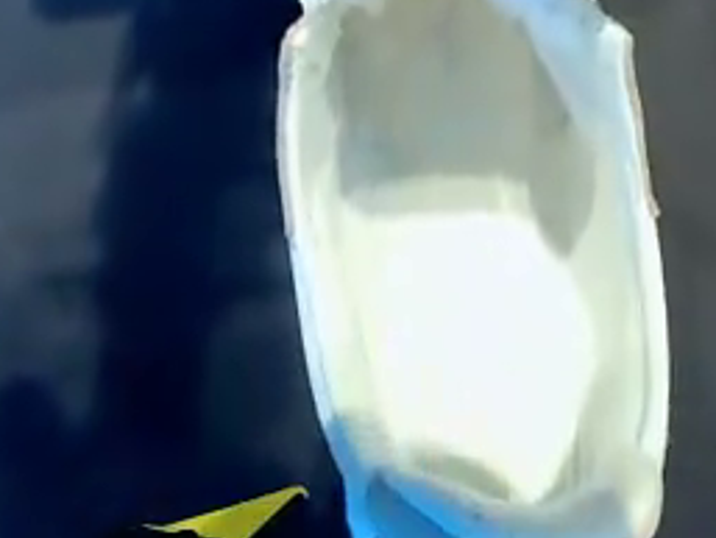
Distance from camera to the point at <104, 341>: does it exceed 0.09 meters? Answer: Yes.
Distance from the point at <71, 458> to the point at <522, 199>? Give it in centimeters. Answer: 20.7 centimeters.
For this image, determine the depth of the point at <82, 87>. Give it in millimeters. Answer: 273 millimeters.
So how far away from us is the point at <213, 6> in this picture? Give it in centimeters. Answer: 28.0 centimeters.
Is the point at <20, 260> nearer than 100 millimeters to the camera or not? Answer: No.
